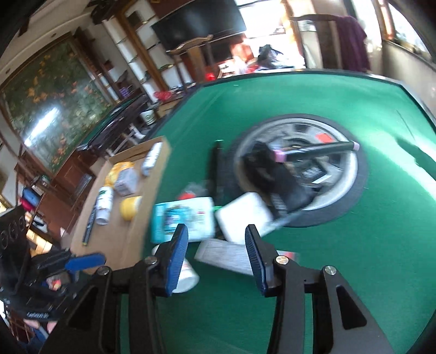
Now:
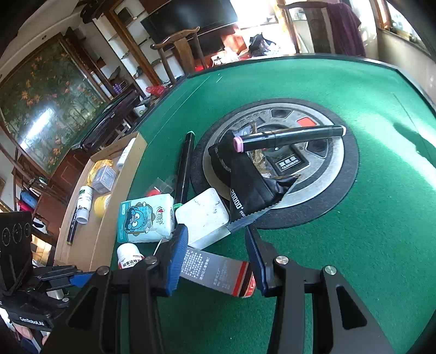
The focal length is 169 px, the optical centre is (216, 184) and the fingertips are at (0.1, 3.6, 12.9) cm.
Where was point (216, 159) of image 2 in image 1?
[250, 167]
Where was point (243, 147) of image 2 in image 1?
[285, 159]
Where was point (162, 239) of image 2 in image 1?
[204, 239]
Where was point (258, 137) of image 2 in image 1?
[292, 150]
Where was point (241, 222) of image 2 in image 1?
[281, 221]
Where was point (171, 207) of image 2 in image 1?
[211, 209]
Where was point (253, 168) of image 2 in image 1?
[290, 176]
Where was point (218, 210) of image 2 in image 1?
[261, 211]
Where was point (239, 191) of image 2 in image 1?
[282, 194]
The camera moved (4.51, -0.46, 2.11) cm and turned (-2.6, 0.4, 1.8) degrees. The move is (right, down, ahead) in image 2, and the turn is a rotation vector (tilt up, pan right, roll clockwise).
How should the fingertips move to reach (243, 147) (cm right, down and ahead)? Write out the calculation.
Match in image 1: (285, 159)
Lens distortion: too large to triangulate
Depth by eye ≈ 14.9 cm
Right of the camera = (x − centre x) × depth ÷ focal length = (243 − 216) × 14.9 ÷ 169 = 2.4 cm
Down from the camera = (y − centre y) × depth ÷ focal length = (147 − 184) × 14.9 ÷ 169 = -3.3 cm
From the fingertips = (right, down, depth) − fingertips = (2.4, -3.3, 14.9) − (0.1, 3.6, 12.9) = (2.3, -6.9, 2.0) cm
Between the fingers? no
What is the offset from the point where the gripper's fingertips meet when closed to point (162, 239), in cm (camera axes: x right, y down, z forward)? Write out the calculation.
Match in image 1: (204, 239)
Lens distortion: too large to triangulate
Depth by eye ≈ 16.8 cm
Right of the camera ≈ -5.8 cm
Down from the camera ≈ 5.9 cm
From the fingertips = (right, down, depth) − fingertips = (-5.8, 5.9, 16.8) − (0.1, 3.6, 12.9) = (-5.9, 2.3, 3.9) cm
Between the fingers? no
